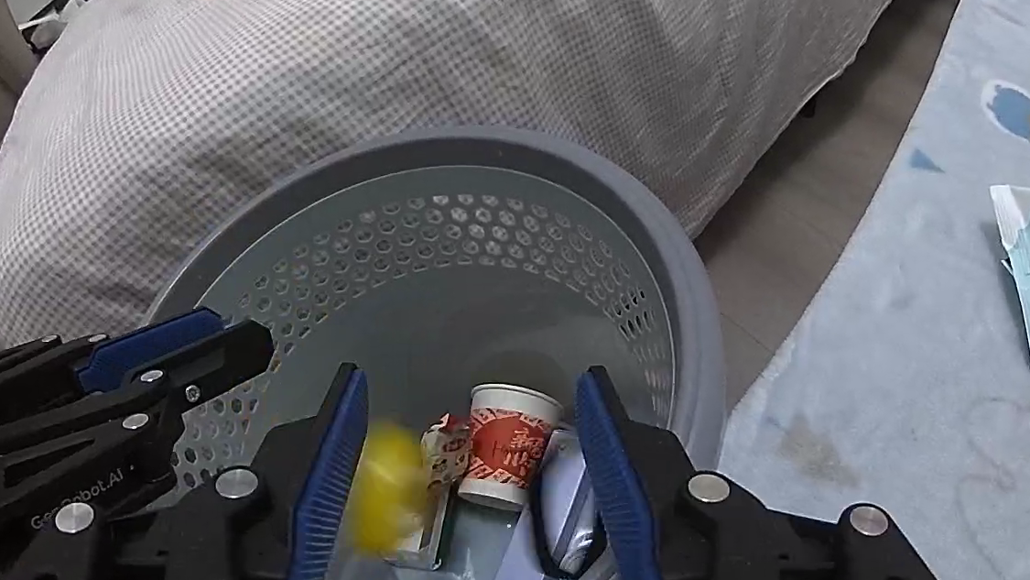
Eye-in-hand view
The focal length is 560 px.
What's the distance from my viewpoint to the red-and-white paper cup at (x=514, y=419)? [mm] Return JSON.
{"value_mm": 379}
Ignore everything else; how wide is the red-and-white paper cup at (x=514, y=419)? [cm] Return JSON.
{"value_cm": 5.2}
